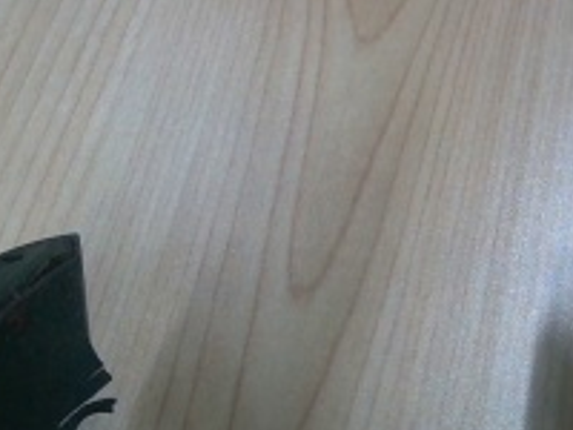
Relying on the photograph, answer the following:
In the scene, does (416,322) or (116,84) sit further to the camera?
(116,84)

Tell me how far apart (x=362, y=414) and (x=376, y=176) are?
0.151 feet

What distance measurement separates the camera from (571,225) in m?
0.115

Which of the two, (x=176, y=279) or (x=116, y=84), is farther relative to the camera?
(x=116, y=84)

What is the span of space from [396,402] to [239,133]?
63 millimetres

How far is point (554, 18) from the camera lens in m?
0.135

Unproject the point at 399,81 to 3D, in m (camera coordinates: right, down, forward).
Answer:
(0.024, -0.028, 0.132)

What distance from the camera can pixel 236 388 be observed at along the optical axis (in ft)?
0.354

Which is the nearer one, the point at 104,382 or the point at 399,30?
the point at 104,382

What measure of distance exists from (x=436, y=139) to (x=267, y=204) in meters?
0.036

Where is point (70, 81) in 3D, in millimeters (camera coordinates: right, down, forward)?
(-48, -30, 142)

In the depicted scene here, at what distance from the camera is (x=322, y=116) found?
0.131 metres

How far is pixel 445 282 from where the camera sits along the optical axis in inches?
4.43

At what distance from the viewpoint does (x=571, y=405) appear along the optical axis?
0.331ft

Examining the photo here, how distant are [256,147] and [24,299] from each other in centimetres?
6.3

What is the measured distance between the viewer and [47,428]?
0.269 feet

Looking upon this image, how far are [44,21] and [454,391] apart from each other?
12.4 cm

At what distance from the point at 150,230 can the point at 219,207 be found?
1.4 cm

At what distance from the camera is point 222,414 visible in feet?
0.348

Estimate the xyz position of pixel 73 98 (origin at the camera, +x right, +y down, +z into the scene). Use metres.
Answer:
(-0.047, -0.025, 0.139)

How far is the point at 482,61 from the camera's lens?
0.132 metres
